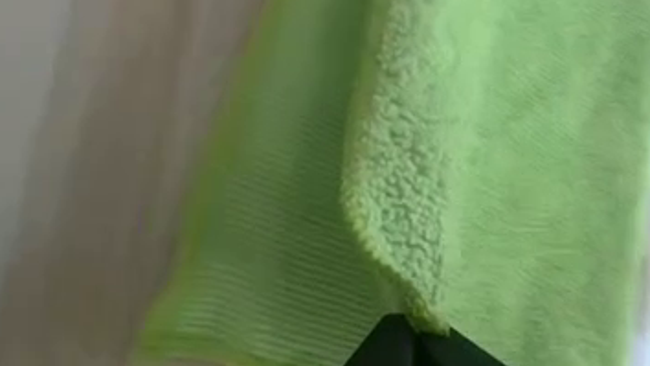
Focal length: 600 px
What's the depth to the spot at pixel <318, 85>? Reply in plain English.
Answer:
The depth is 15.2 cm.
is the spot at pixel <254, 0> more distant from the lens than the spot at pixel <417, 297>
Return a boolean.
Answer:
true
depth of the spot at pixel <175, 330>
Reply in plain English.
Answer:
I'd say 12.6 cm.
How far away does the spot at pixel <325, 11> sit from the point where this was shot? Reply in plain English.
Answer:
The camera is 15.9 cm from the spot at pixel <325, 11>.
distance the spot at pixel <254, 0> and the spot at pixel <325, 11>
Reply in plain English.
Answer:
Roughly 1.9 cm in a straight line.
Please tell me the depth of the spot at pixel <173, 173> as seen from the camera. Reply in plain English.
Answer:
Estimated at 13.5 cm.
